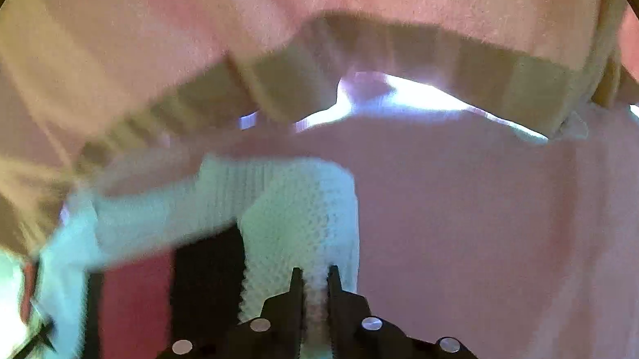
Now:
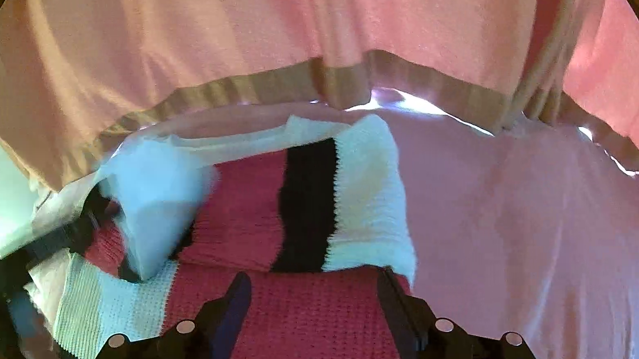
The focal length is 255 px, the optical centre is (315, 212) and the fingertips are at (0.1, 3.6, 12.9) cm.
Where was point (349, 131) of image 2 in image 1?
[265, 198]
